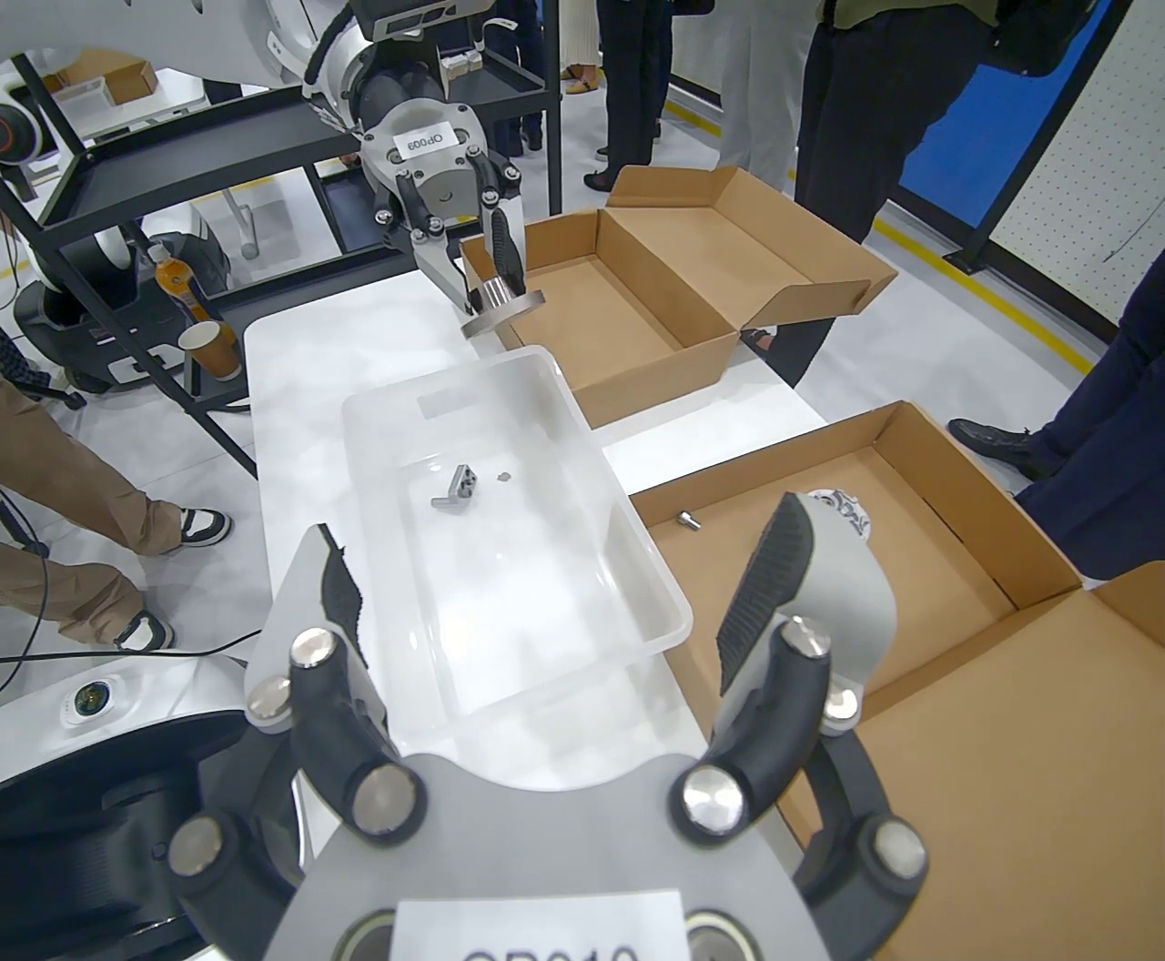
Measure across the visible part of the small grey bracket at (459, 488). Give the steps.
Real size ≈ 4.6 cm
Edge pixels: (444, 509), (472, 472)
Apparent size = sqrt((472 - 444)^2 + (509 - 472)^2) = 46 px
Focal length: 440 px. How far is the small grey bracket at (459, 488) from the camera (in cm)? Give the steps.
Depth = focal length * real size / apparent size = 440 * 4.6 / 46 = 44.0 cm
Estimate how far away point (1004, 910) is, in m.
0.21
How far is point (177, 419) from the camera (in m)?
1.30
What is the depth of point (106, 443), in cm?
124.8
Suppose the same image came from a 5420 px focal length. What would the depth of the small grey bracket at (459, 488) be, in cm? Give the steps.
Depth = focal length * real size / apparent size = 5420 * 4.6 / 46 = 542.0 cm
